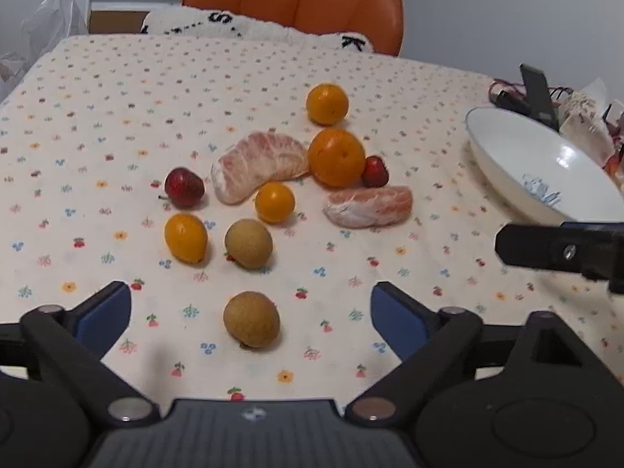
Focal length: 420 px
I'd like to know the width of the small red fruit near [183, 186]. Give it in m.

My estimate is 0.026m.

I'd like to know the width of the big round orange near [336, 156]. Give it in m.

My estimate is 0.042m.

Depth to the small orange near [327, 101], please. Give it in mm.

366mm from the camera.

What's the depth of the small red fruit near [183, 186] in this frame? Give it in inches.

10.1in or so.

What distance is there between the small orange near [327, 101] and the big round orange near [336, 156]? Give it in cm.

Looks like 9.6cm.

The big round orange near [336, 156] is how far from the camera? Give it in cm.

Roughly 28.9cm from the viewpoint.

